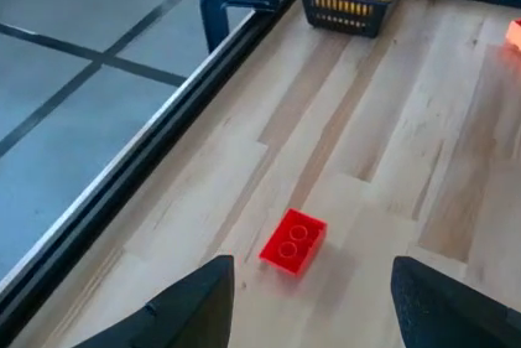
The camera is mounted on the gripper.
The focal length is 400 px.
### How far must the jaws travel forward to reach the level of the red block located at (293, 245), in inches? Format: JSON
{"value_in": 6.5}

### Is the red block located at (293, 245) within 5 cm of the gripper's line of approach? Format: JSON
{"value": false}

